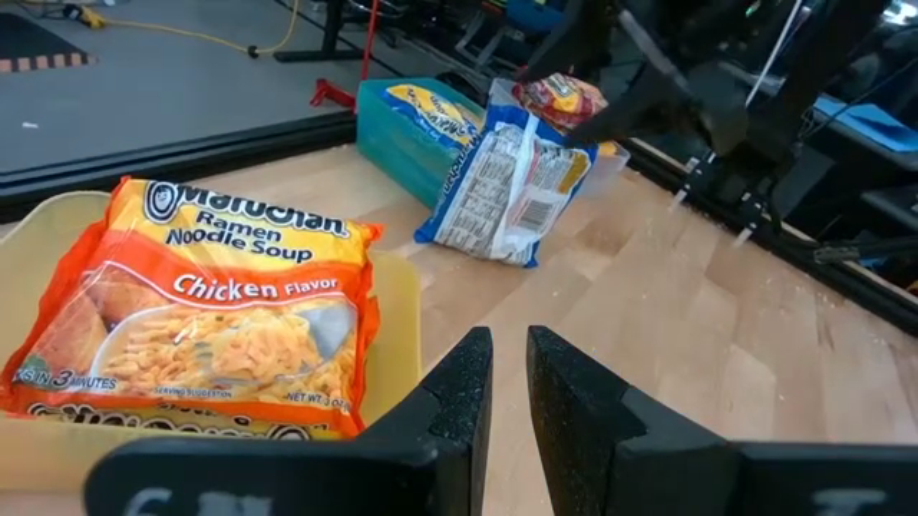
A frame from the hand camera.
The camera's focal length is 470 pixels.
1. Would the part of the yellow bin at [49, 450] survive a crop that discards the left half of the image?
no
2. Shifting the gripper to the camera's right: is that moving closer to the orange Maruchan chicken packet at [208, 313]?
no
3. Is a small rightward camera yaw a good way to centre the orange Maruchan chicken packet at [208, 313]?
no
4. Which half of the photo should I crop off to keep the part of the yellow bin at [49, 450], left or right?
right
